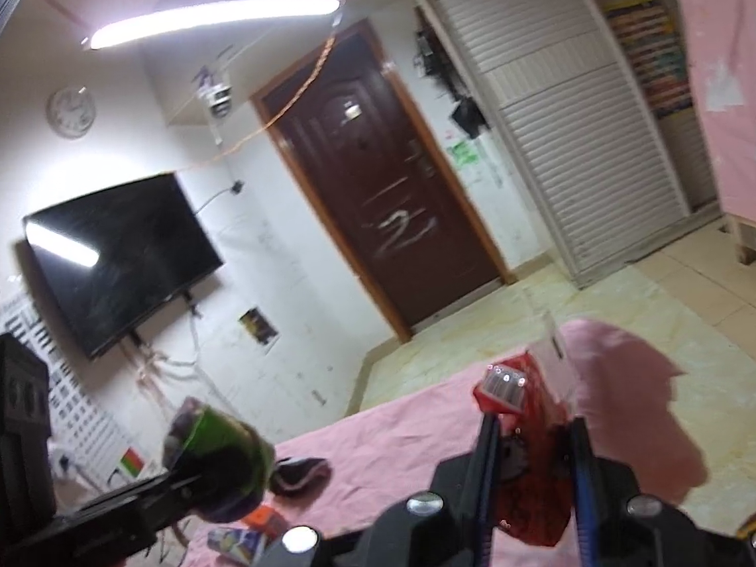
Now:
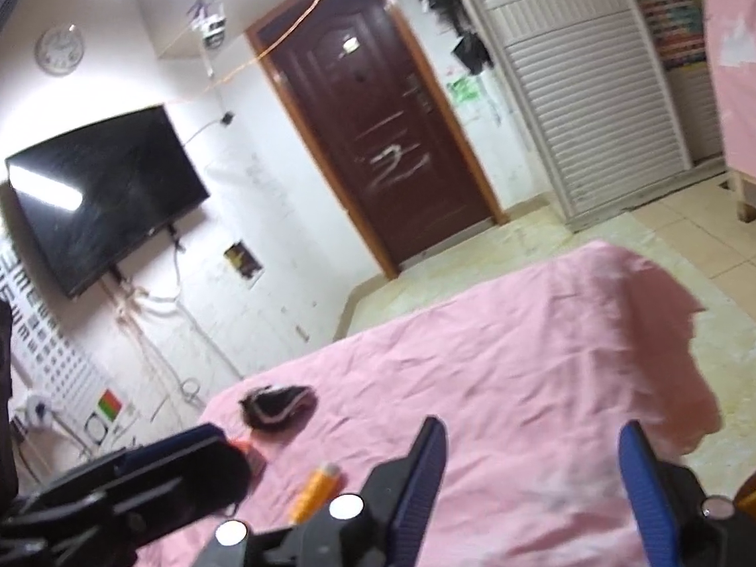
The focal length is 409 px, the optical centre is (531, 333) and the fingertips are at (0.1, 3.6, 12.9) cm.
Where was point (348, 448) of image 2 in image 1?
[359, 513]
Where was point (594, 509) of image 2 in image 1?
[550, 565]
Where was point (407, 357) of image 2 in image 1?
[408, 434]
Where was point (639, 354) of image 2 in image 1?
[611, 429]
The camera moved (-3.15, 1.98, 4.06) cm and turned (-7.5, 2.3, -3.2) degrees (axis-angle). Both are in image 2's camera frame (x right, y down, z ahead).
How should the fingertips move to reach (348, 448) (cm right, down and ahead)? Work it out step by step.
Same point in image 1: (359, 513)
Lens distortion: too large to triangulate
Estimated depth ≈ 26.8 cm
Right of the camera ≈ -13.4 cm
Down from the camera ≈ 8.4 cm
Offset = (right, down, depth) - fingertips = (-13.4, 8.4, 26.8) - (0.1, 3.6, 12.9) = (-13.5, 4.8, 13.9) cm
If I closed now, would that point be between the fingertips? no
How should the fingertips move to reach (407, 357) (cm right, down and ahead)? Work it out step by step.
Same point in image 1: (408, 434)
Lens distortion: too large to triangulate
Estimated depth ≈ 32.3 cm
Right of the camera ≈ -10.2 cm
Down from the camera ≈ 2.0 cm
Offset = (right, down, depth) - fingertips = (-10.2, 2.0, 32.3) - (0.1, 3.6, 12.9) = (-10.3, -1.6, 19.4) cm
If I closed now, would that point be between the fingertips? no
